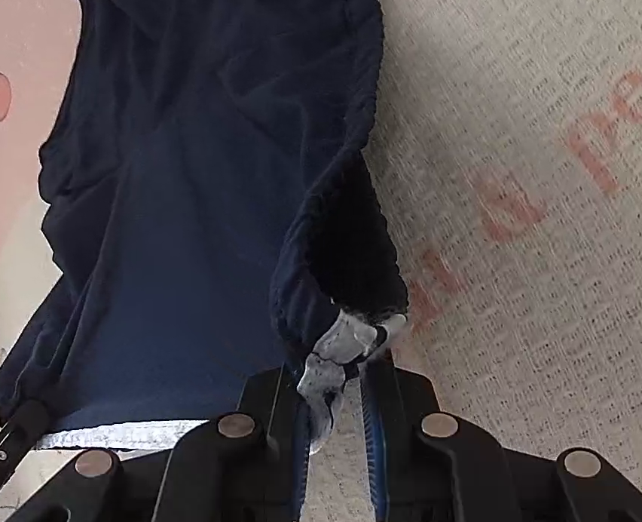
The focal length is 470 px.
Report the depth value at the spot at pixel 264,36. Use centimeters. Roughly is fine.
Approx. 15 cm

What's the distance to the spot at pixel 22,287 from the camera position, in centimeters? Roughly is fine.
Approx. 39 cm

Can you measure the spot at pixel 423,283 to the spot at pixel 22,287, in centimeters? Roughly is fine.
Approx. 40 cm

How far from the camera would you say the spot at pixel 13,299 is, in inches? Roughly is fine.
Approx. 16 in

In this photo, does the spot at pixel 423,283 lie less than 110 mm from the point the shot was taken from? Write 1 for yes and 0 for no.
0

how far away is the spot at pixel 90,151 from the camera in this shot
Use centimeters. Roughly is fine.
Approx. 22 cm

